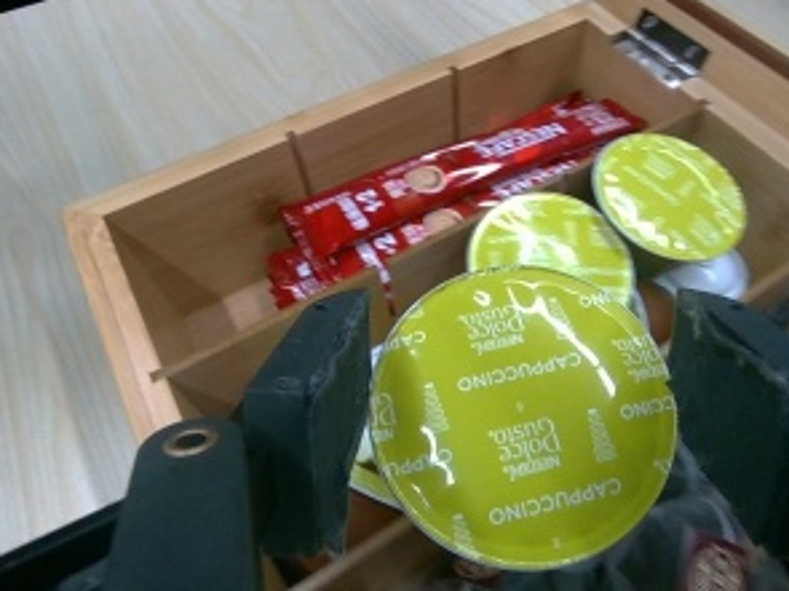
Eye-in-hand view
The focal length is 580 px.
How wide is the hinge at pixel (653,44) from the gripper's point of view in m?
0.018 metres

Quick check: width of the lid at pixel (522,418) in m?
0.043 metres

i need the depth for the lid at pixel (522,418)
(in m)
0.080 metres

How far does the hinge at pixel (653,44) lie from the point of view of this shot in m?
0.241 metres

